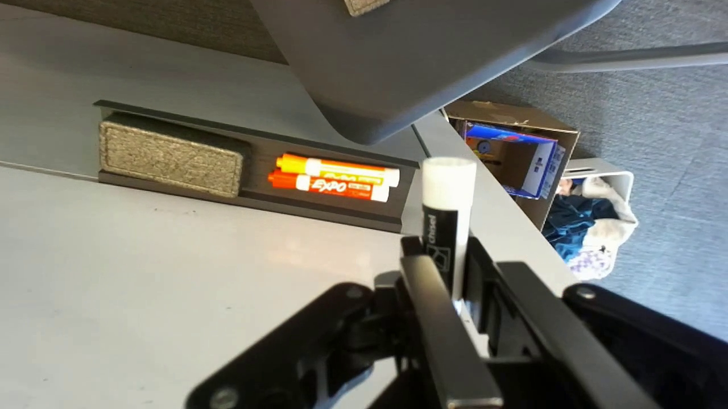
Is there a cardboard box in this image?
yes

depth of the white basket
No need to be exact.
139 cm

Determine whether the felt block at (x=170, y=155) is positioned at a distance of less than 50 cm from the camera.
yes

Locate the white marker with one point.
(x=446, y=222)

